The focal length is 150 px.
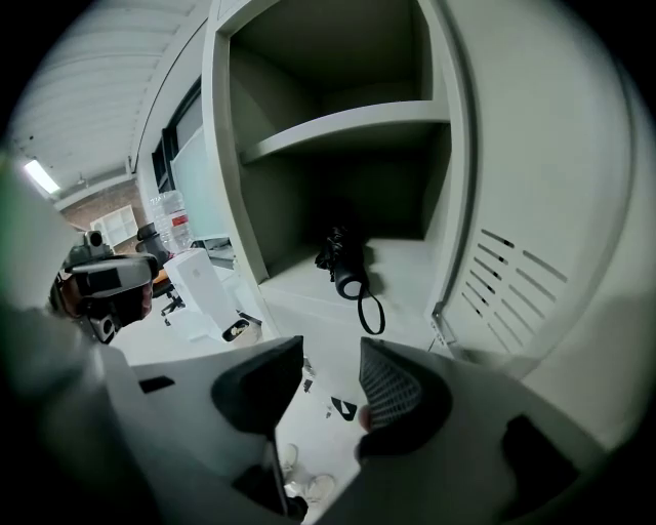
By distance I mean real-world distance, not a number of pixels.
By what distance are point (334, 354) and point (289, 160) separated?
0.402 m

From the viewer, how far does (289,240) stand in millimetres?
342

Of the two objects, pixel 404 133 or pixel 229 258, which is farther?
pixel 229 258

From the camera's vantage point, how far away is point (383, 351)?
0.076m

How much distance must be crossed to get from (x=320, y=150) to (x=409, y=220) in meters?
0.351

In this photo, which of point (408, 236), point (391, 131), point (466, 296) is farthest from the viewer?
point (408, 236)

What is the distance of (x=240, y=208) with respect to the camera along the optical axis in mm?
194

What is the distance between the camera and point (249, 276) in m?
0.236

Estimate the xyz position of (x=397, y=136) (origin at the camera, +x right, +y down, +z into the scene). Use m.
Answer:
(0.099, -0.180, 0.177)

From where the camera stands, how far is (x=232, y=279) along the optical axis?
1418 mm

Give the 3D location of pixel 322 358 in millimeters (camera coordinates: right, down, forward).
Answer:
(-12, 190, 275)

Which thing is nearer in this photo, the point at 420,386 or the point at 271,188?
the point at 420,386

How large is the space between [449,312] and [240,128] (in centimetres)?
37.7

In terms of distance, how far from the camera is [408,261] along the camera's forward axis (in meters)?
0.254

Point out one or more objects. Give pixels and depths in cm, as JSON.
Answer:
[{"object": "umbrella", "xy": [346, 266], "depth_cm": 18.4}]

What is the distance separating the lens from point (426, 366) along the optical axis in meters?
0.052

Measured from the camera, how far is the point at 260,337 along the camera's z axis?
48.99 inches

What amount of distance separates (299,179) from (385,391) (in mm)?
400
